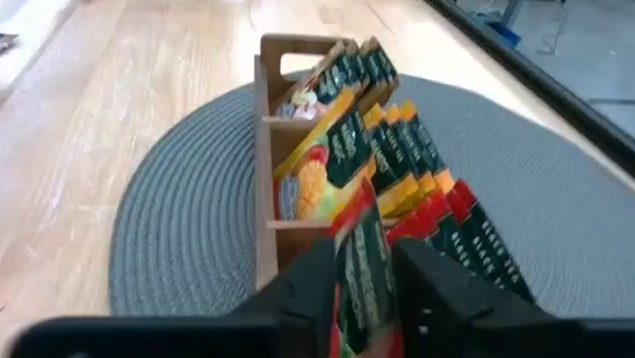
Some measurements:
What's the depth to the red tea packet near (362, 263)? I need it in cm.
10.2 centimeters
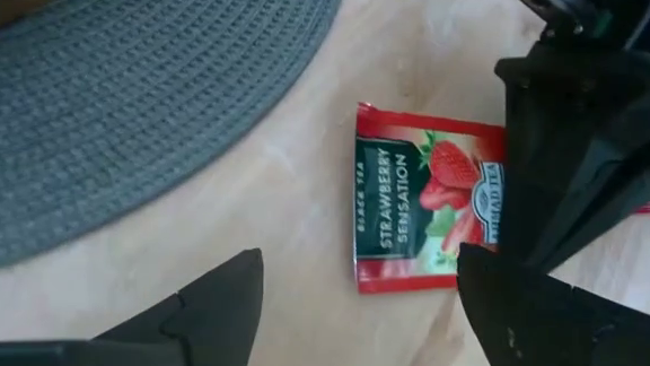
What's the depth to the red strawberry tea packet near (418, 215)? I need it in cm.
13.6 centimeters
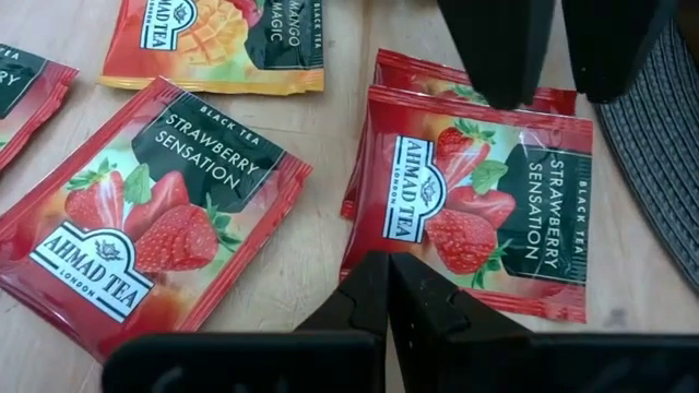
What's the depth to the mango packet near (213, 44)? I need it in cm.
12.3 centimeters
